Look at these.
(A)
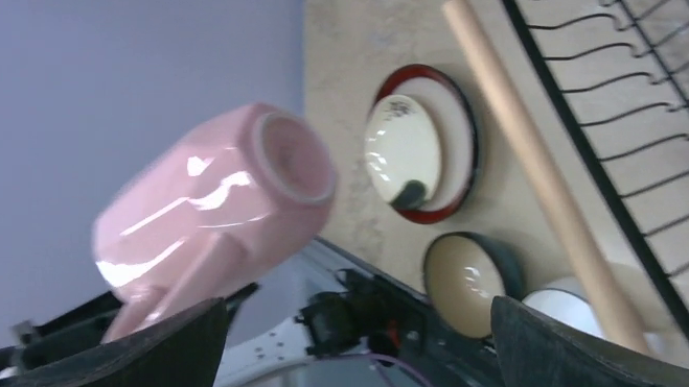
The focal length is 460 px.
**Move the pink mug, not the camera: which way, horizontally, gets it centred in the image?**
right

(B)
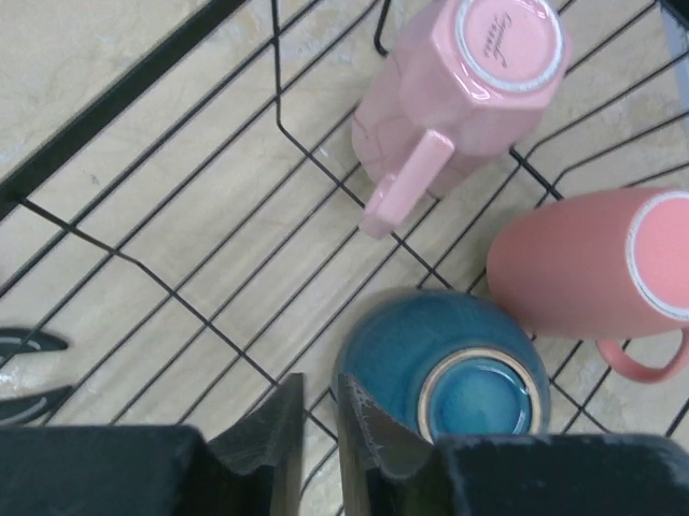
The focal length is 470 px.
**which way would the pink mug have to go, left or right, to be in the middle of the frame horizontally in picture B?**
left

